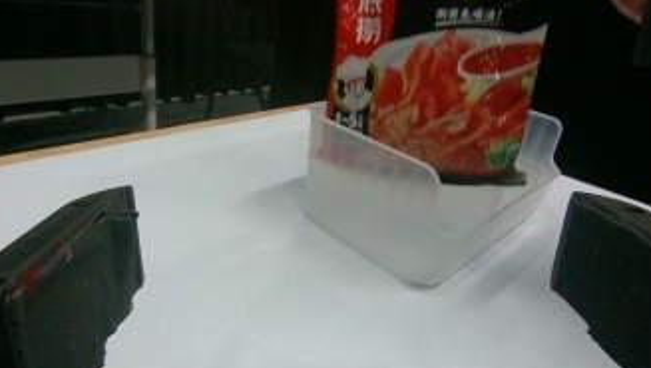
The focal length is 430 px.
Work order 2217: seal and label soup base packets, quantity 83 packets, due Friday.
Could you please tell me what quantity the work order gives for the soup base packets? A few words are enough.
83 packets
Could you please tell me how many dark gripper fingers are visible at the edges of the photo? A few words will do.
Two gripper fingers
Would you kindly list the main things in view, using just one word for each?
Packet, container, table, gripper
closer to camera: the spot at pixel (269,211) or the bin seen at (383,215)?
The bin seen at (383,215).
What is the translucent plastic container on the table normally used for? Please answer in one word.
Storage
